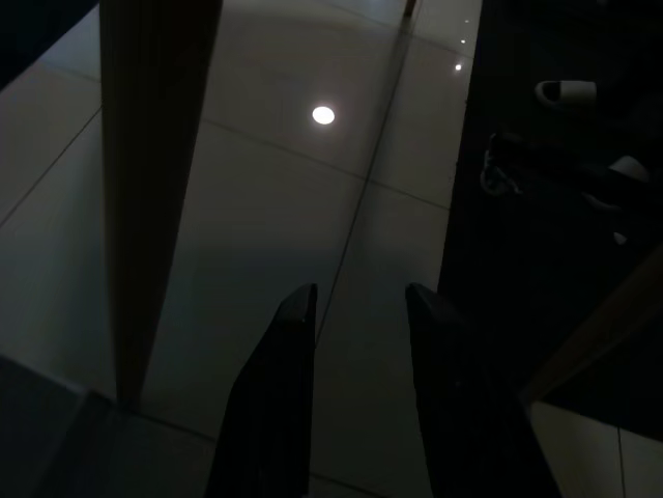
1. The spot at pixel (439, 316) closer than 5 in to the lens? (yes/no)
yes
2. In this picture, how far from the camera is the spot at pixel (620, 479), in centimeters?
approx. 66.2 cm
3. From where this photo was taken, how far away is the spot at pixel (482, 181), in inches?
approx. 35.8 in
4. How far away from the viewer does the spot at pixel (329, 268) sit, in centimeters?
approx. 76.0 cm
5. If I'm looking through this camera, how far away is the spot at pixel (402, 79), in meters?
approx. 1.023 m
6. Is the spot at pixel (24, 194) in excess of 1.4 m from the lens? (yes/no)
no
